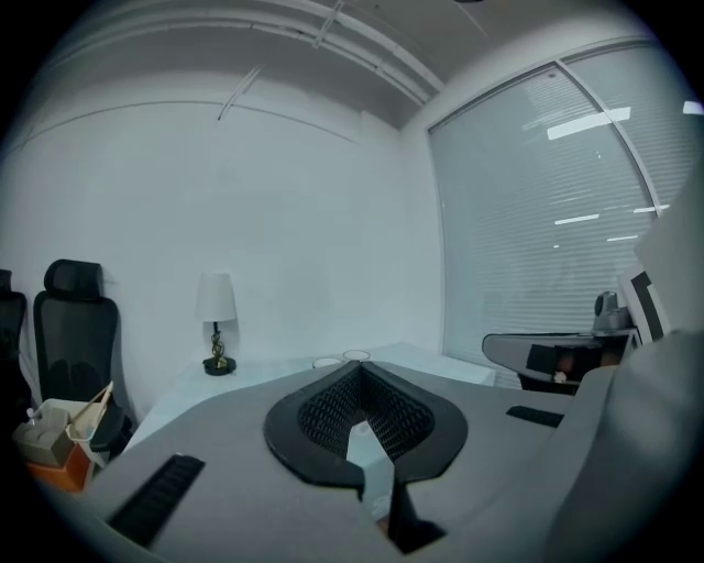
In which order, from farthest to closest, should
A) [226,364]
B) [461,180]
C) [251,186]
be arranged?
1. [461,180]
2. [251,186]
3. [226,364]

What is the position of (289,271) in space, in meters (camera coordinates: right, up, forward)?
(-0.309, 0.045, 0.752)

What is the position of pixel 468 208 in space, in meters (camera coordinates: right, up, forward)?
(0.651, 0.419, 0.812)

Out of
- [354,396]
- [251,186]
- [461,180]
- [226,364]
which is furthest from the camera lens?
[461,180]

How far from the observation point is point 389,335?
41.27 inches

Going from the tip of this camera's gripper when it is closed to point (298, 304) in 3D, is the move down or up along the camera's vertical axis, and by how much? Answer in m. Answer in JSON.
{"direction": "down", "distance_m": 0.059}

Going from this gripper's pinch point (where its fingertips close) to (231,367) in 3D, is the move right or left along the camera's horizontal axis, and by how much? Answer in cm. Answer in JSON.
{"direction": "left", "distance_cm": 48.8}

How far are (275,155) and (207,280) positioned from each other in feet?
2.38

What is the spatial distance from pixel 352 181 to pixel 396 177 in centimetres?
45.1

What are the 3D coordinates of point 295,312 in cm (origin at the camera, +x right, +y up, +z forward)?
(-28.5, -15.4, 75.4)

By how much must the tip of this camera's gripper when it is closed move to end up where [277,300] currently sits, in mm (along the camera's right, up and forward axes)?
(-363, -39, 606)

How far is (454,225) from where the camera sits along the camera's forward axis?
88.9cm

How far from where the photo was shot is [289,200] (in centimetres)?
76.1

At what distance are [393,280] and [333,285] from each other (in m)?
0.43

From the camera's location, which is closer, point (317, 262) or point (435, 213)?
point (317, 262)

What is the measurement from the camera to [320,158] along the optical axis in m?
0.86

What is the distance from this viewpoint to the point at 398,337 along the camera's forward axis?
1.09 m

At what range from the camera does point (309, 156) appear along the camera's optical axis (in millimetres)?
821

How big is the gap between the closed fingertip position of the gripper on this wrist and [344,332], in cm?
80.9

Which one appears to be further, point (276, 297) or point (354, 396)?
point (276, 297)

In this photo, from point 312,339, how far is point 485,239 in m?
1.03

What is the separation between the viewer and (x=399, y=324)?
1.10 m

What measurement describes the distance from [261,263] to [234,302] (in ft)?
0.68

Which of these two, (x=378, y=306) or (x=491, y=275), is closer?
(x=491, y=275)

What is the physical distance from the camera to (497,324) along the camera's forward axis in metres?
0.65

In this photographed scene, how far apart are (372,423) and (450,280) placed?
0.99m

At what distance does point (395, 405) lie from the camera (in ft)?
0.23
